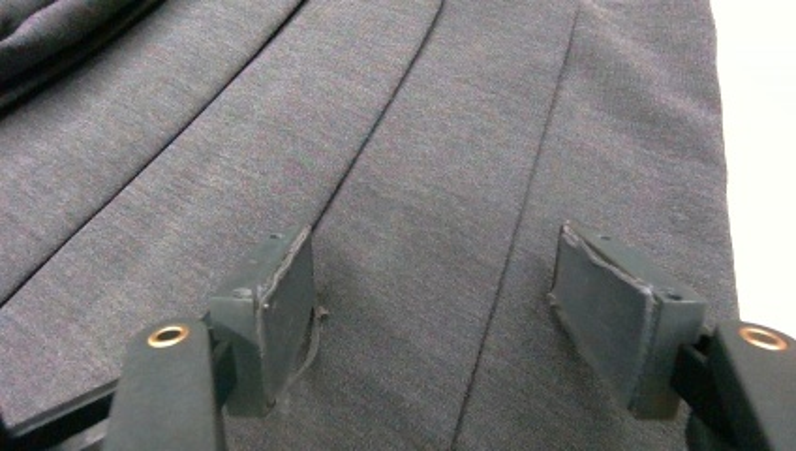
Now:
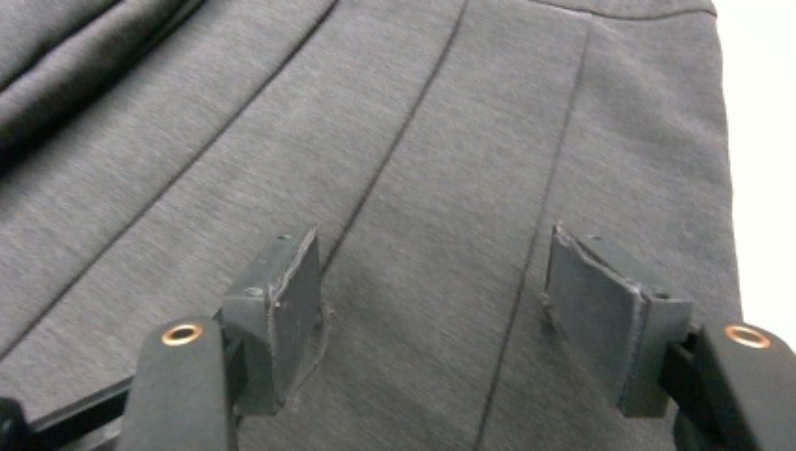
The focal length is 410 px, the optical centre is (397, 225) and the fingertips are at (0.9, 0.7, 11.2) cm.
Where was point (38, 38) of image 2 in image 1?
[1, 15]
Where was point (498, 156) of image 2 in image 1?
[482, 137]
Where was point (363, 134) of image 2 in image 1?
[342, 115]
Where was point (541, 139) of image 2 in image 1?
[527, 120]
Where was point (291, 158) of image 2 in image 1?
[267, 140]
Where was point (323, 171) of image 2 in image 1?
[300, 153]
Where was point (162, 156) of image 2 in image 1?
[133, 140]
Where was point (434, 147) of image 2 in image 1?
[416, 128]
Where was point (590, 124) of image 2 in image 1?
[578, 104]
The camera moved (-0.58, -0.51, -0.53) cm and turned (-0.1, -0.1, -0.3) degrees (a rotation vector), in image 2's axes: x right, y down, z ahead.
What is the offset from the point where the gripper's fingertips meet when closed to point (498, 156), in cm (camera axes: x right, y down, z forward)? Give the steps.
Same point in image 1: (482, 137)
Lens distortion: small
Corrected for the turn = (482, 137) rotated by (0.1, 0.1, 0.3) degrees = (483, 137)
Parallax in y = 137 - 156 = -19 px
Pixels from centre = 137 - 225 = -88 px
Depth = (focal length · move down - pixels from centre · move ahead) / parallax = (410 · (-0.51) - (-88) · (-0.53)) / (-19) = (-209.1 - 46.64) / (-19) = -255.74 / (-19) = 13.5 cm
Right of the camera = (x - centre x) · depth / focal length = (498 - 397) · 13.5 / 410 = 3.3 cm
Down from the camera = (y - centre y) · depth / focal length = (156 - 225) · 13.5 / 410 = -2.3 cm
From the fingertips = (right, down, depth) - fingertips = (3.3, -2.3, 13.5) - (0.9, 0.7, 11.2) = (2.4, -3.0, 2.3) cm
Is that point where the fingertips would close? no
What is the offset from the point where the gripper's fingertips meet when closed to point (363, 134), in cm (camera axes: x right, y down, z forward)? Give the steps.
Same point in image 1: (342, 115)
Lens distortion: small
Corrected for the turn = (342, 115) rotated by (0.1, 0.1, 0.3) degrees = (343, 114)
Parallax in x = 343 - 363 = -20 px
Pixels from centre = 343 - 397 = -54 px
Depth = (focal length · move right - pixels from centre · move ahead) / parallax = (410 · (-0.58) - (-54) · (-0.53)) / (-20) = (-237.8 - 28.62) / (-20) = -266.42 / (-20) = 13.3 cm
Right of the camera = (x - centre x) · depth / focal length = (363 - 397) · 13.3 / 410 = -1.1 cm
Down from the camera = (y - centre y) · depth / focal length = (134 - 225) · 13.3 / 410 = -3.0 cm
From the fingertips = (right, down, depth) - fingertips = (-1.1, -3.0, 13.3) - (0.9, 0.7, 11.2) = (-2.0, -3.7, 2.1) cm
Is that point where the fingertips would close? no
